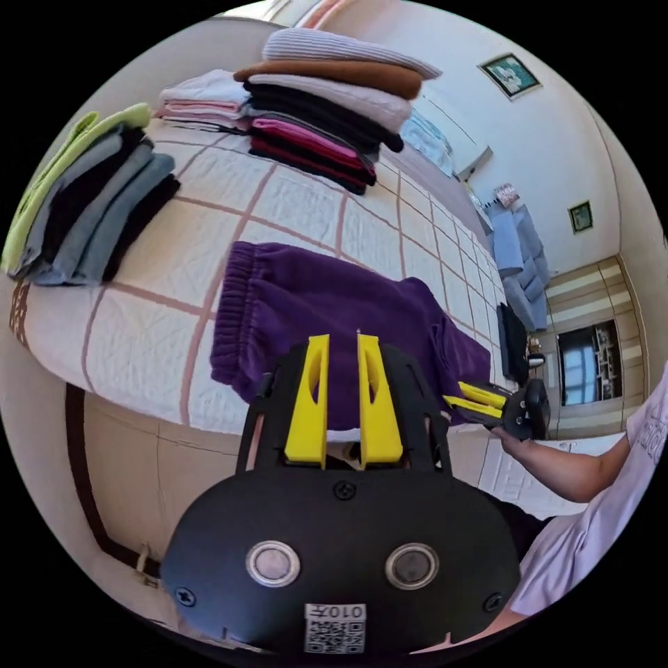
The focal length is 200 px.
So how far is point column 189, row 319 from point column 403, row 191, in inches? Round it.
34
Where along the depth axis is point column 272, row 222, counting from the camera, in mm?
347
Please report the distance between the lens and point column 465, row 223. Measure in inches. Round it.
38
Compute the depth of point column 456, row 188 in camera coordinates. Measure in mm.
1218
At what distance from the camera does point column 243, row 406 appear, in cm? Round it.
27
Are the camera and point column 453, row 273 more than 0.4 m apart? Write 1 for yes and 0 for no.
1
